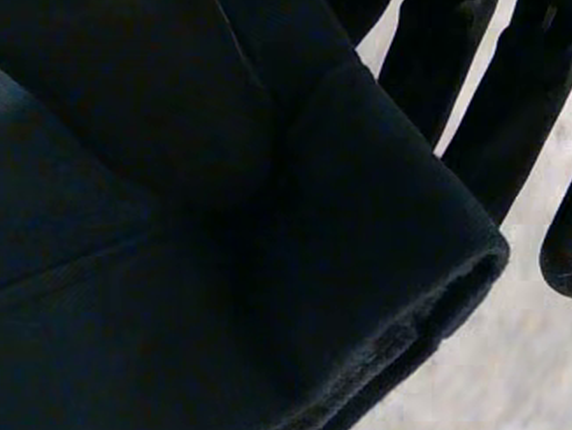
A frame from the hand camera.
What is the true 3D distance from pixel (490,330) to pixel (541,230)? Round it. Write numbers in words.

ten centimetres

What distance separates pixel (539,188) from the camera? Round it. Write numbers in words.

fifty-nine centimetres

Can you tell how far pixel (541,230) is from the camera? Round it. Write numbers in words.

fifty-nine centimetres

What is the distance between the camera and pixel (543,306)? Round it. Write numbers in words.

fifty-eight centimetres

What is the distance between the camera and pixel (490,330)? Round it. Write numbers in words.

fifty-eight centimetres

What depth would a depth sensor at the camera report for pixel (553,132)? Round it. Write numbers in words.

sixty centimetres

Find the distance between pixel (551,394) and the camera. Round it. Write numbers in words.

fifty-six centimetres

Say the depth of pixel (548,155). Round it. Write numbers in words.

sixty centimetres

